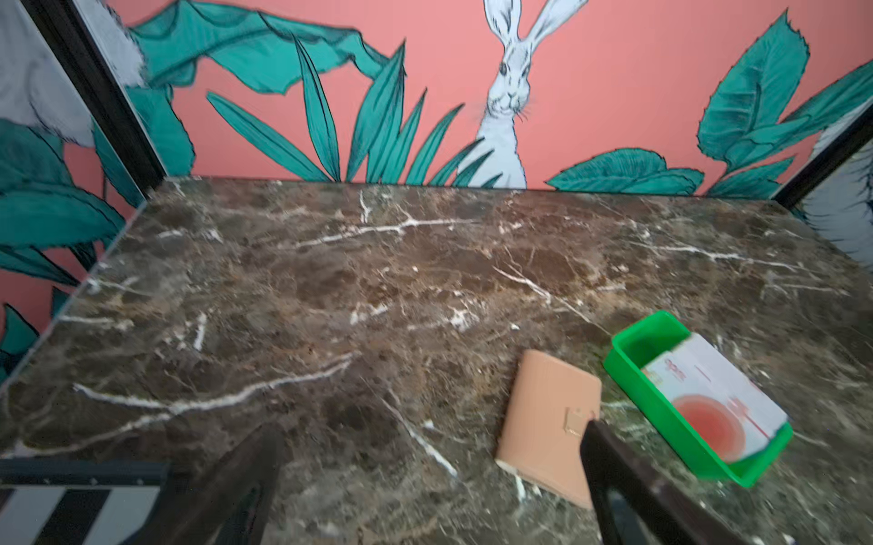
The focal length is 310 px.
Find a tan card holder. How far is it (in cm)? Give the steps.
Pixel: (556, 392)
Edge pixels: (542, 487), (572, 366)
Apparent size = √((572 − 542)² + (487 − 366)²) = 125 px
Physical size ≈ 10.4 cm
Distance = focal length × physical size ÷ apparent size = 310 × 10.4 ÷ 125 = 25.8 cm
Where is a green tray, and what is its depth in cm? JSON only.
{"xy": [656, 334], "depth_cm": 34.2}
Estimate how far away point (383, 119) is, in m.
0.456
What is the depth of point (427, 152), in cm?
50.0
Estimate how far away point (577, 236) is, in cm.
46.8
